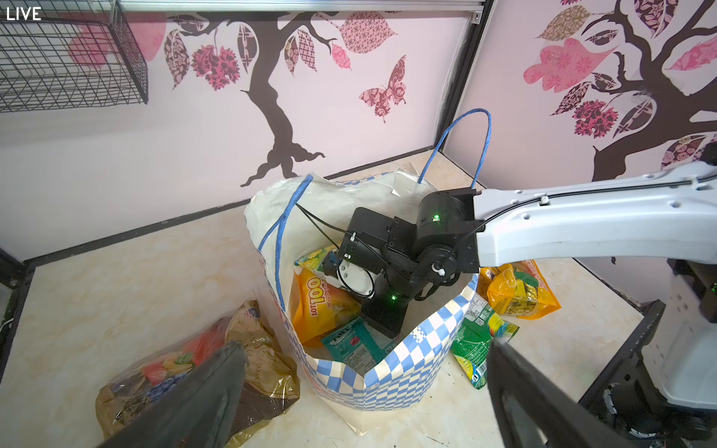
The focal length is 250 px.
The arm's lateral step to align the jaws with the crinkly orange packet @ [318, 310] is 3.1 in left.
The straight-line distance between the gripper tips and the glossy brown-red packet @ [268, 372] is 13.7 in.
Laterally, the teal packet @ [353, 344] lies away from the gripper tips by 0.5 in left.
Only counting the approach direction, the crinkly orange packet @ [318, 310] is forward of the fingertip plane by 10.6 in.
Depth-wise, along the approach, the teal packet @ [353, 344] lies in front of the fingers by 9.2 in.
